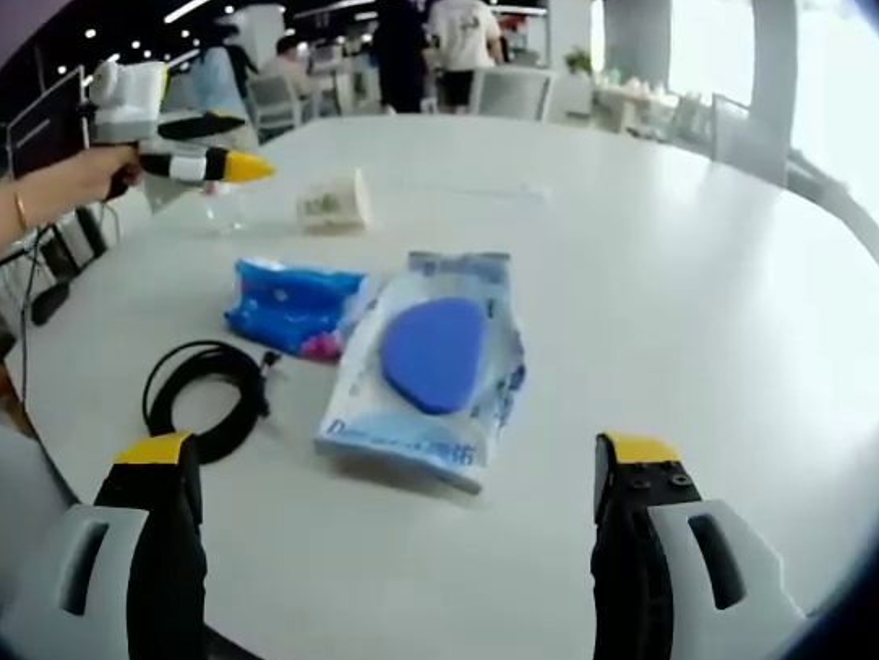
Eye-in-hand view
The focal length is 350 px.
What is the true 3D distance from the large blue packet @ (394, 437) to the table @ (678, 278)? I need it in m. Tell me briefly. They're about 0.356m apart.
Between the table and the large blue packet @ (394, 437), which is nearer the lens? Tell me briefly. Should be the large blue packet.
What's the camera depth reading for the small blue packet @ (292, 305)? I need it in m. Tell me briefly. 0.294m from the camera.
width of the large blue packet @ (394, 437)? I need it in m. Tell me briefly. It measures about 0.128m.
